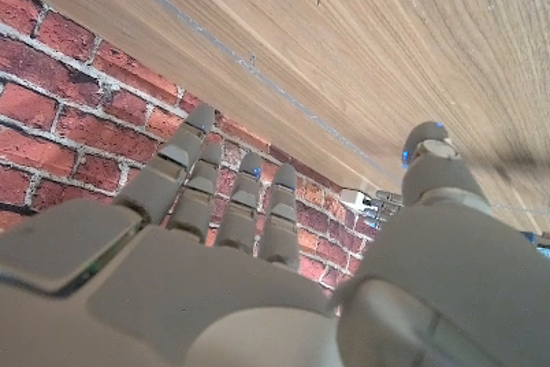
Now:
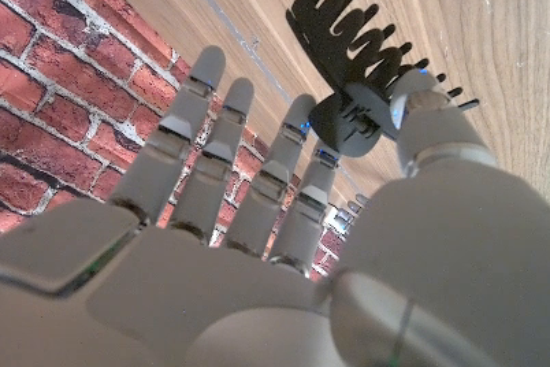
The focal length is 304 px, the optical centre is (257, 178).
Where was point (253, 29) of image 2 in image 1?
[248, 47]
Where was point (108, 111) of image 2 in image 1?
[134, 157]
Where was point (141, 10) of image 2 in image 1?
[144, 59]
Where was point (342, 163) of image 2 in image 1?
[358, 146]
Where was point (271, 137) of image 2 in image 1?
[285, 141]
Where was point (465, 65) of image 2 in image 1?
[444, 22]
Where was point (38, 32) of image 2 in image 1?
[61, 104]
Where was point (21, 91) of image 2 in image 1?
[56, 159]
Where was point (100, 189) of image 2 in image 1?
hidden
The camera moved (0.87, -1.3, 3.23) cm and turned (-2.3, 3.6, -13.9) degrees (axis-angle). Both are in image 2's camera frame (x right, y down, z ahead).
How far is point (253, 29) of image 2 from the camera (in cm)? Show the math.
Match in image 1: (248, 47)
Lens distortion: small, but non-square pixels can throw off triangulation
Depth ≈ 38.3 cm
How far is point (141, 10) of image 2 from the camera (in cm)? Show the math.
Match in image 1: (144, 59)
Lens distortion: small, but non-square pixels can throw off triangulation
Depth ≈ 54.7 cm
